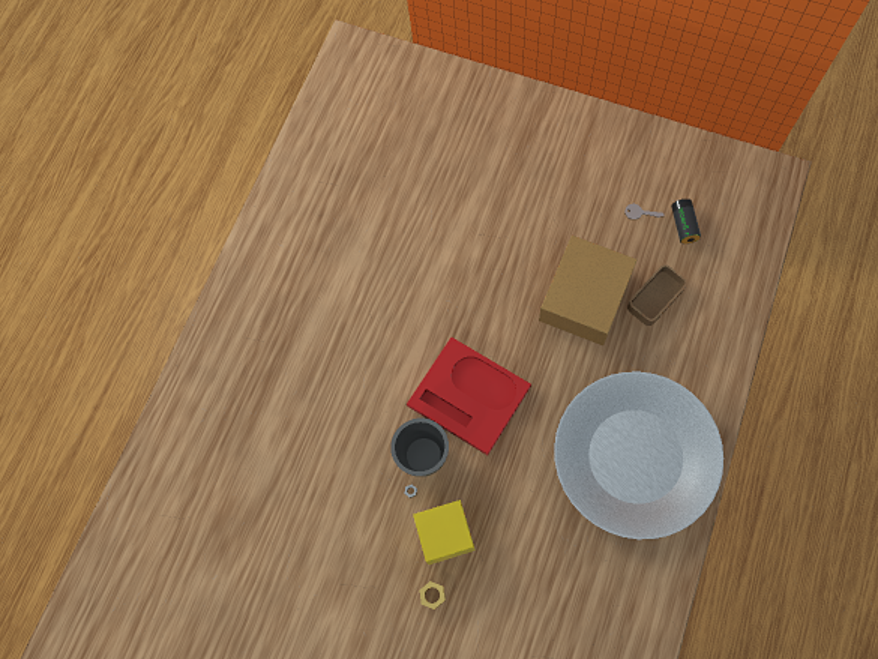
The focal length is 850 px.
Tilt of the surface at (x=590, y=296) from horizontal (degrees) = 0
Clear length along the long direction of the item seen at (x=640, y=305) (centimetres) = 6.7
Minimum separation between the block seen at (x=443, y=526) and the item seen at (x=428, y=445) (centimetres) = 3.5
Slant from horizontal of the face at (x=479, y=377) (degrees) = 0
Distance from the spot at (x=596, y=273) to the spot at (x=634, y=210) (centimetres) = 12.5
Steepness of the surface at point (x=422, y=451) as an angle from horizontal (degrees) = 0
